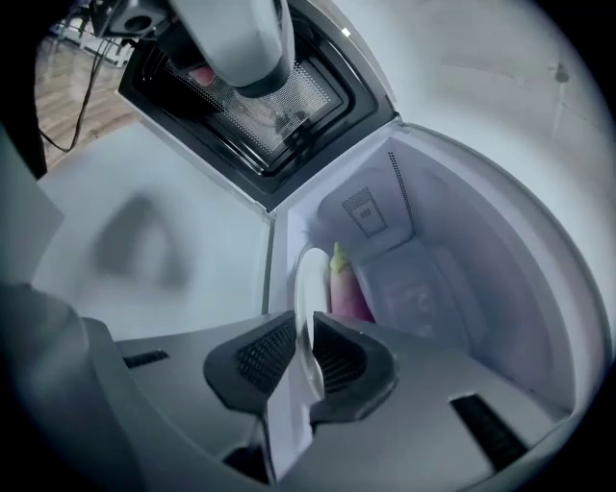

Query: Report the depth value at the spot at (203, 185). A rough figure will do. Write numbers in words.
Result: One hundred seventy-four millimetres.
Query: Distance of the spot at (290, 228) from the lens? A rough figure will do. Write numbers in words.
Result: Two hundred four millimetres.
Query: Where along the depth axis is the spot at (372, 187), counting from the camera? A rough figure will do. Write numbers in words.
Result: Two hundred twenty-seven millimetres.
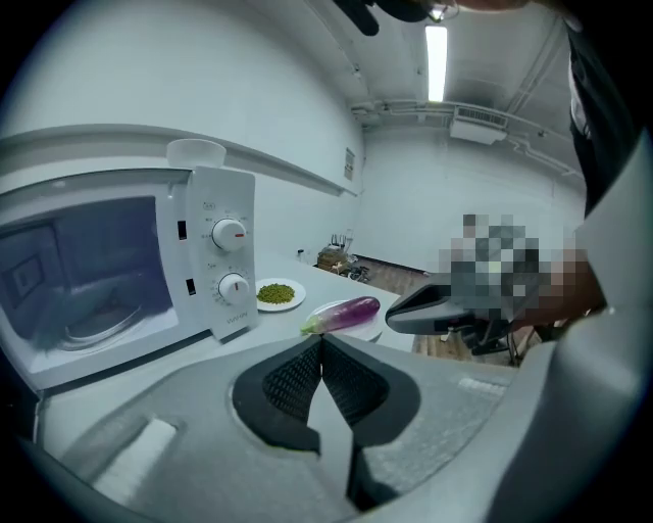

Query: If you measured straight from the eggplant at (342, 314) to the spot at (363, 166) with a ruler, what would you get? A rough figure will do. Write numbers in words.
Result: Three thousand six hundred fourteen millimetres.
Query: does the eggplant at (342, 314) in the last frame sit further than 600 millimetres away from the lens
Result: No.
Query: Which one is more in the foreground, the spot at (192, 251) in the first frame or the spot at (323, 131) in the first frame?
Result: The spot at (192, 251) in the first frame.
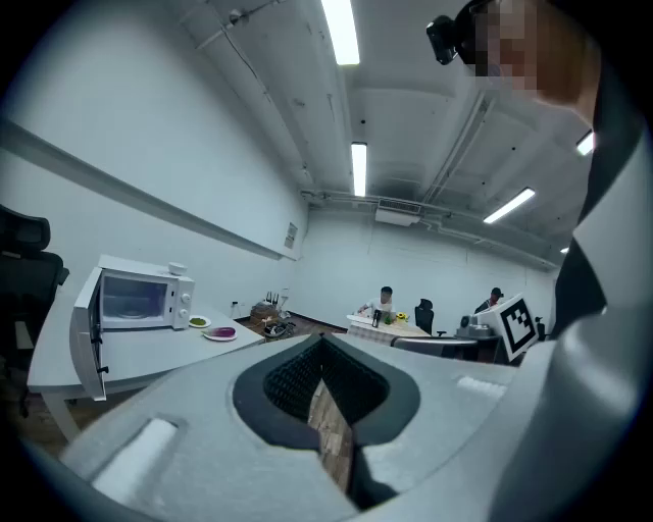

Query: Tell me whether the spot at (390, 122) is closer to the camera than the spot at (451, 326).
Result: Yes.
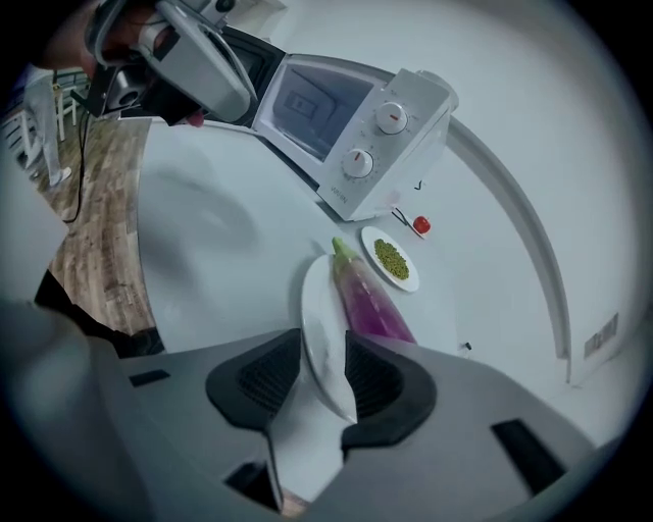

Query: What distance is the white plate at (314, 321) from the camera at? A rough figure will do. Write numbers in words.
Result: One hundred twenty-three millimetres.
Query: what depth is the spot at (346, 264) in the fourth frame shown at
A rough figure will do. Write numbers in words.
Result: One hundred fifty-one millimetres.
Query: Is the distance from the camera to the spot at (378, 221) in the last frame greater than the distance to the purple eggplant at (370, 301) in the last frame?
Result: Yes.
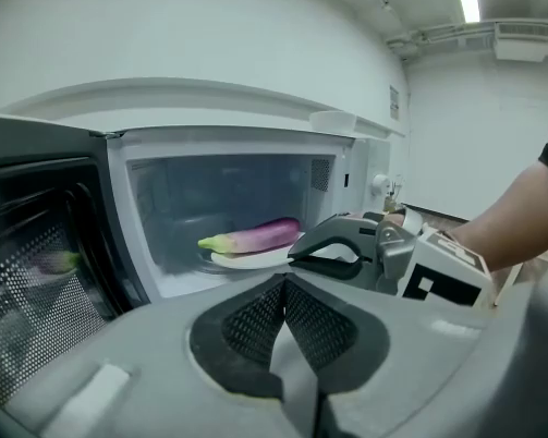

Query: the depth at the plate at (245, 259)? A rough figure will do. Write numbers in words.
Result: Two hundred twenty-one millimetres.
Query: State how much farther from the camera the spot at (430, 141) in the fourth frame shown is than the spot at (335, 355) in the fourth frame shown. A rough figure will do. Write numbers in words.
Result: Fifty-eight millimetres.
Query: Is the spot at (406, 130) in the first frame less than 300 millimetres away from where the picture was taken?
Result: Yes.
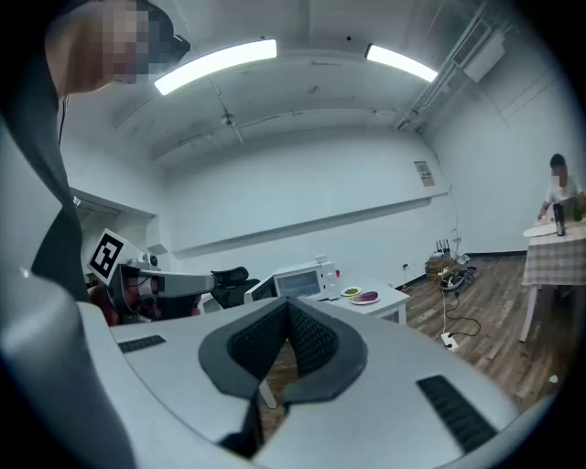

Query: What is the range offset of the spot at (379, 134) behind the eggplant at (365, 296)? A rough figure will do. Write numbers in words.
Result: One thousand three hundred eighty-three millimetres.
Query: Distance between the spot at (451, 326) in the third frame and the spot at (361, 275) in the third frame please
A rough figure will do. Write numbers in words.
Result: Two thousand six hundred eleven millimetres.
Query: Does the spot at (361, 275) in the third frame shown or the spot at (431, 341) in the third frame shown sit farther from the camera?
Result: The spot at (361, 275) in the third frame shown.
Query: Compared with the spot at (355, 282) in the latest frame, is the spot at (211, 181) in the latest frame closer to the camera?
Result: No.
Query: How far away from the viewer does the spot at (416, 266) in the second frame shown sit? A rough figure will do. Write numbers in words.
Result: Two thousand nine hundred six millimetres.
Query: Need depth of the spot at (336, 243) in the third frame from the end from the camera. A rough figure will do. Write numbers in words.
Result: One hundred sixty-one millimetres.
